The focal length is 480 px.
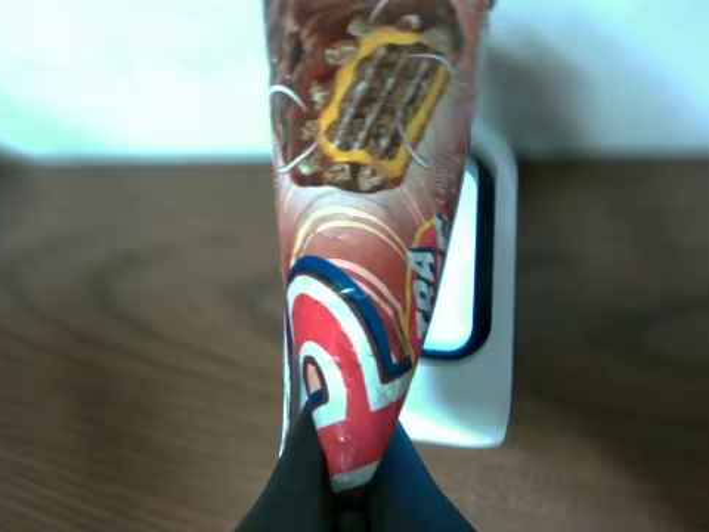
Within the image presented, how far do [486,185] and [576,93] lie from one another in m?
0.092

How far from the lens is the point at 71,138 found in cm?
34.1

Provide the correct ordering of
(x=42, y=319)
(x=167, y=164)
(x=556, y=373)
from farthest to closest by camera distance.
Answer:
(x=167, y=164) > (x=42, y=319) > (x=556, y=373)

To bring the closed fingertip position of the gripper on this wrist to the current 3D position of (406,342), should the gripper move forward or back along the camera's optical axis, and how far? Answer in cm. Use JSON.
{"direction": "back", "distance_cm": 2.0}

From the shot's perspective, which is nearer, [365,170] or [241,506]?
[365,170]

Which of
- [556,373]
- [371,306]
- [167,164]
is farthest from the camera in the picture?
[167,164]

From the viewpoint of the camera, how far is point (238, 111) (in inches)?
11.16

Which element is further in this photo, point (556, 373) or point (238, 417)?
point (238, 417)

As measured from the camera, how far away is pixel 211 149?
0.324m

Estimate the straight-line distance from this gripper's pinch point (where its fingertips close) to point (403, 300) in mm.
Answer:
36

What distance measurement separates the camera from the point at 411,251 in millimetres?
78

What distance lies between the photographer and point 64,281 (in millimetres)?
324

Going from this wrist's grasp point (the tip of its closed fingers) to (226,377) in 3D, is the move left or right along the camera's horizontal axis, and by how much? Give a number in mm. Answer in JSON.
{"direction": "left", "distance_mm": 68}

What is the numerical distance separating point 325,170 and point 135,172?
0.323 m

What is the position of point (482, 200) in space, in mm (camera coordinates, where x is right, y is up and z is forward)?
(48, 25, 182)

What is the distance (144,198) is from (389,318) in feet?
1.036

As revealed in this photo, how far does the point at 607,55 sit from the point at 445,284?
126 mm

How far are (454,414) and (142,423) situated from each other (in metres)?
0.182

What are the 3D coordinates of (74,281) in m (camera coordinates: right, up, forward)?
(-0.193, -0.011, 0.322)

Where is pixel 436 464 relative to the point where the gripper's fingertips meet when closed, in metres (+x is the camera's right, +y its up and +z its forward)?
(0.042, -0.058, 0.129)

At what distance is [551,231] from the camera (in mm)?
262

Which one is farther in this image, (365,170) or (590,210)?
(590,210)

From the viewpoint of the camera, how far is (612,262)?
0.811 ft

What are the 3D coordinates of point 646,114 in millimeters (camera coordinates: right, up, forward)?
(142, 74, 236)

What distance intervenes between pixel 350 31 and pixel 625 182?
9.17 inches

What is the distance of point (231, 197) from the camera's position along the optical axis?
0.323 metres

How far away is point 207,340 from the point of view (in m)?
0.279
